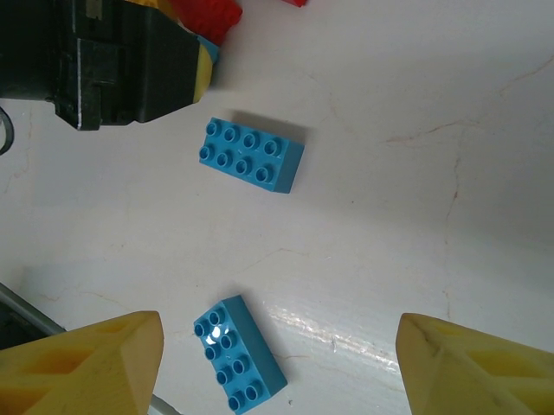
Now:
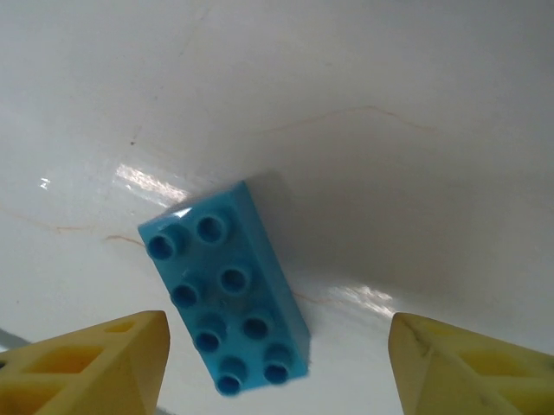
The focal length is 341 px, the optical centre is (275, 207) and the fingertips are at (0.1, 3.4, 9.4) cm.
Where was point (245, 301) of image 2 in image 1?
[231, 352]
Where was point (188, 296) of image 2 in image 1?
[211, 353]
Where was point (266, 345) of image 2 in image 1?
[247, 378]
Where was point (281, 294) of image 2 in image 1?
[255, 349]
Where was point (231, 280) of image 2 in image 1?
[225, 341]
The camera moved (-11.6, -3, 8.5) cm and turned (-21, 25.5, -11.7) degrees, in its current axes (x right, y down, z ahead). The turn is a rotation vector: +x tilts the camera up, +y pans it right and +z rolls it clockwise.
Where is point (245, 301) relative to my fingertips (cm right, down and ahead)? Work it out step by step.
Same point in image 1: (231, 352)
Lens distortion: small
With the camera's turn undone = (231, 352) rotated by (21, -25.5, 11.7) degrees = (46, 202)
Disparity in x = 46 − 245 = -199 px
Pixels from centre = 46 − 275 = -229 px
Depth = (focal length × move right − pixels from centre × move ahead) ÷ disparity = (341 × (-11.6) − (-229) × 8.5) ÷ (-199) = (-3955.6 − (-1946.5)) ÷ (-199) = -2009.1 ÷ (-199) = 10.1 cm
Right of the camera = (x − centre x) × depth ÷ focal length = (245 − 275) × 10.1 ÷ 341 = -0.9 cm
Down from the camera = (y − centre y) × depth ÷ focal length = (301 − 207) × 10.1 ÷ 341 = 2.8 cm
From the fingertips = (right, down, depth) − fingertips = (-0.9, 2.8, 10.1) − (0.1, 3.4, 9.4) = (-1.0, -0.6, 0.7) cm
Between the fingers? maybe
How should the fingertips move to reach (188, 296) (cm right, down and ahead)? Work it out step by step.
Same point in image 1: (211, 353)
Lens distortion: small
With the camera's turn undone = (211, 353) rotated by (21, -25.5, 11.7) degrees = (19, 200)
Disparity in x = 19 − 188 = -169 px
Pixels from centre = 19 − 275 = -256 px
Depth = (focal length × move right − pixels from centre × move ahead) ÷ disparity = (341 × (-11.6) − (-256) × 8.5) ÷ (-169) = (-3955.6 − (-2176)) ÷ (-169) = -1779.6 ÷ (-169) = 10.5 cm
Right of the camera = (x − centre x) × depth ÷ focal length = (188 − 275) × 10.5 ÷ 341 = -2.7 cm
Down from the camera = (y − centre y) × depth ÷ focal length = (296 − 207) × 10.5 ÷ 341 = 2.7 cm
From the fingertips = (right, down, depth) − fingertips = (-2.7, 2.7, 10.5) − (0.1, 3.4, 9.4) = (-2.8, -0.7, 1.1) cm
Between the fingers? maybe
